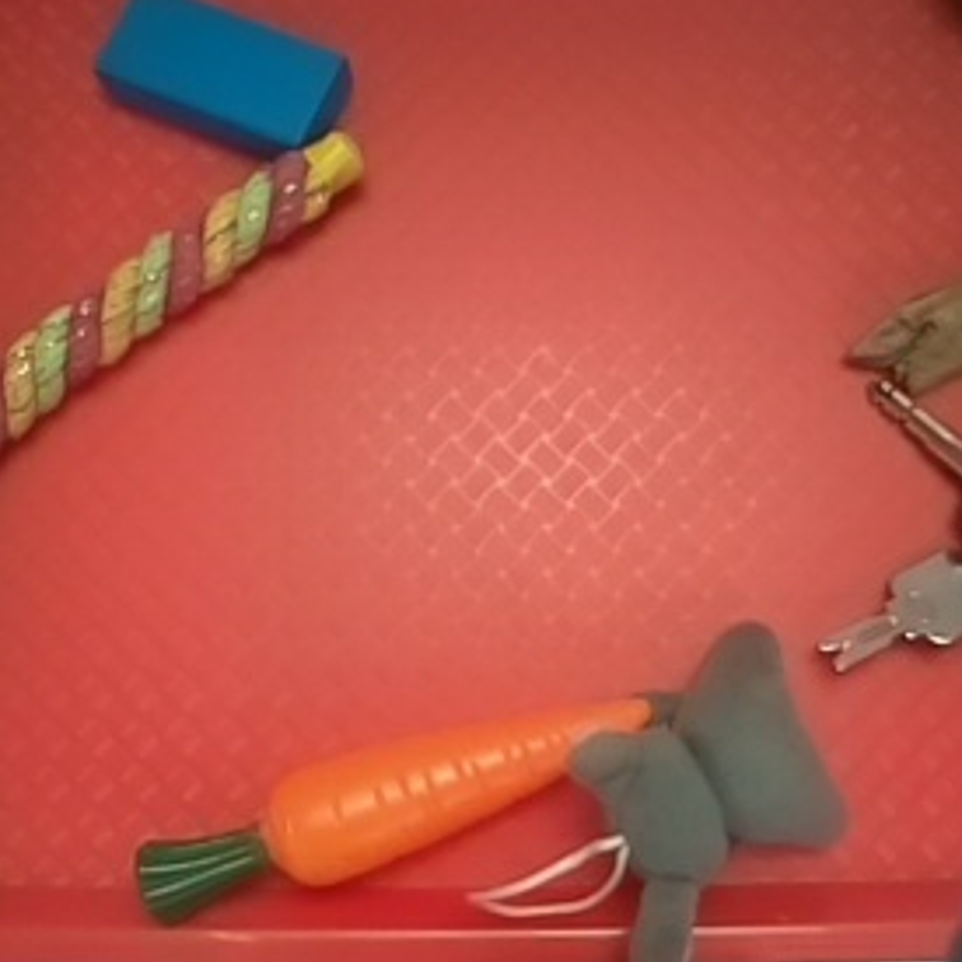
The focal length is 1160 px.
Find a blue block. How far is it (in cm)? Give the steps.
Location: (187, 61)
Edges: (112, 33), (338, 120)
Apparent size = √((338 - 112)² + (120 - 33)²) = 242 px
Real size ≈ 6.8 cm
Depth = focal length × real size / apparent size = 1160 × 6.8 / 242 = 32.6 cm
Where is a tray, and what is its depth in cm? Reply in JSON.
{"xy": [529, 425], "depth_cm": 31.4}
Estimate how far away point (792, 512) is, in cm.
31.2
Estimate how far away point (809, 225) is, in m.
0.319
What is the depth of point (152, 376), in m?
0.313
